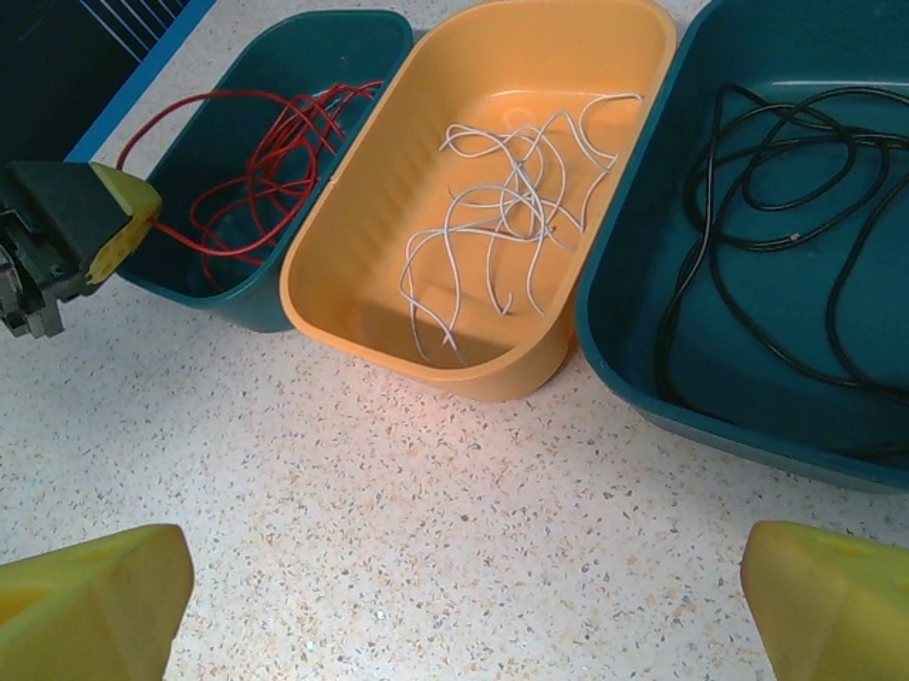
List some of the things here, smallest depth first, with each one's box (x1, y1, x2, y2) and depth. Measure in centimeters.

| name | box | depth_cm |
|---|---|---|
| teal plastic bin | [577, 0, 909, 492] | 24.3 |
| black cable | [653, 85, 909, 423] | 30.4 |
| white wire | [399, 92, 642, 365] | 34.1 |
| orange plastic bin | [280, 0, 676, 402] | 37.1 |
| teal plastic bin | [118, 10, 413, 332] | 44.3 |

